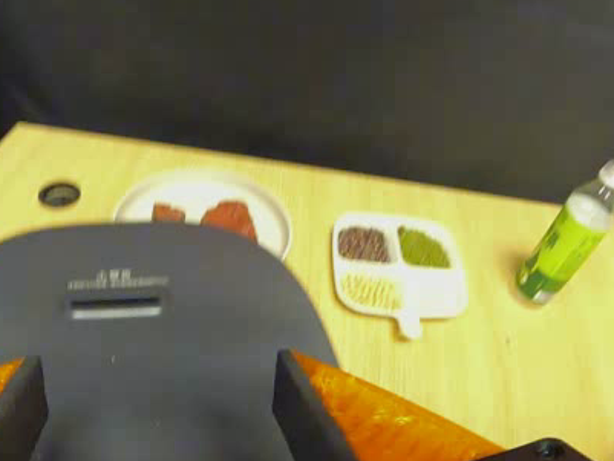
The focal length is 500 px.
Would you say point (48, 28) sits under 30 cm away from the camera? no
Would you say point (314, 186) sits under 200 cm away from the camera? yes
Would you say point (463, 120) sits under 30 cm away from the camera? no
